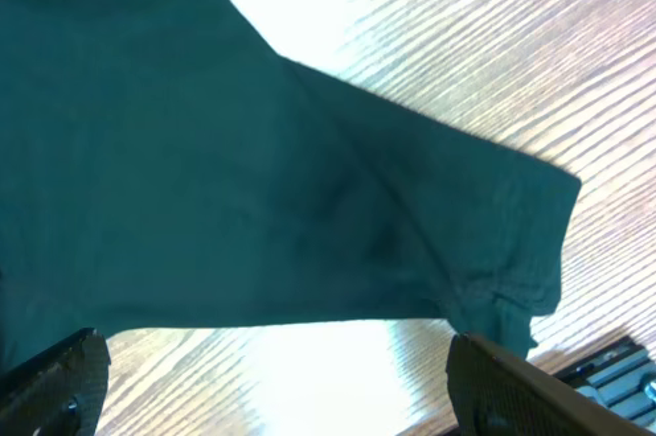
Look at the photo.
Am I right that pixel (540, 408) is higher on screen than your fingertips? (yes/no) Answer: no
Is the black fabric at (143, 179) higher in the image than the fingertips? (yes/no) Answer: yes
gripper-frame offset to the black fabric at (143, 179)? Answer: left by 0.110 m; down by 0.061 m; forward by 0.252 m
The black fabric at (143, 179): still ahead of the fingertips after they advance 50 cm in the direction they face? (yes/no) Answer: no
